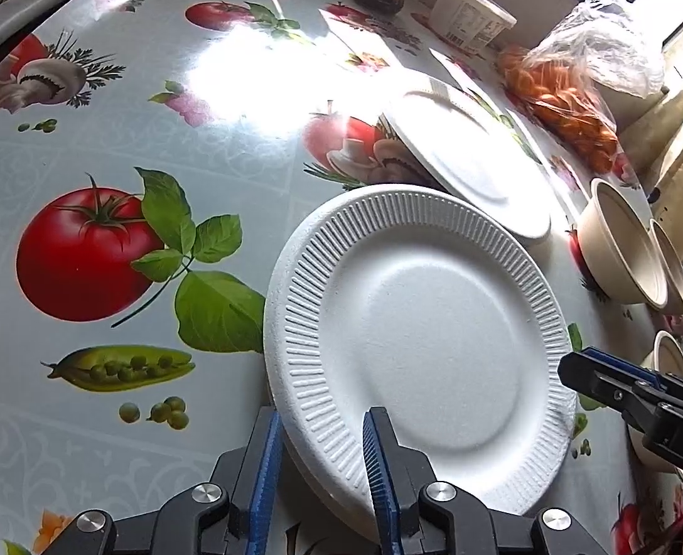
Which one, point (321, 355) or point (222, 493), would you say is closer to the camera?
point (222, 493)

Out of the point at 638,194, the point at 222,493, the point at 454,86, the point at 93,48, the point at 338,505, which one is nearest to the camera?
the point at 222,493

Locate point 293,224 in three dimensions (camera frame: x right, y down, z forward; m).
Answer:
(-0.023, -0.026, 0.186)

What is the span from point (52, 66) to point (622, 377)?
37.7 cm

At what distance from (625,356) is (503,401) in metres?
0.203

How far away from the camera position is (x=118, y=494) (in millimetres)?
101

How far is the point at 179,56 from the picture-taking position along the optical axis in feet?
0.724

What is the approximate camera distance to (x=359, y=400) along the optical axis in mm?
143

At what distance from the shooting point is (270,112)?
22.3 cm

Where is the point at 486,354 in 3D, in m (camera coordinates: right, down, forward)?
(0.074, 0.037, 0.183)

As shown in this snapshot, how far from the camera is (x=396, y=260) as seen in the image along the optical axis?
7.28 inches

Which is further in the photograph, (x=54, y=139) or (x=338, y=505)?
(x=54, y=139)

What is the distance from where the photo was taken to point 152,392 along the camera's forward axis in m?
0.124

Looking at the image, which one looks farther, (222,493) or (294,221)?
(294,221)

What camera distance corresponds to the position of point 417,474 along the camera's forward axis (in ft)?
0.271

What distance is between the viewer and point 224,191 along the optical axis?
18.0 centimetres

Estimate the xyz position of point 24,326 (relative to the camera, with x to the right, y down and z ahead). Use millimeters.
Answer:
(-123, 15, 112)

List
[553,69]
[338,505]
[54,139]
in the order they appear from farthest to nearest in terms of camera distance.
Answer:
1. [553,69]
2. [54,139]
3. [338,505]

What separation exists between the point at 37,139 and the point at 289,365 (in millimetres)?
181

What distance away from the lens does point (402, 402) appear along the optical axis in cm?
15.4

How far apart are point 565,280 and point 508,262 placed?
0.111 metres

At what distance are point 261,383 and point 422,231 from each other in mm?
109

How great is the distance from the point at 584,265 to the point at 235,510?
347mm
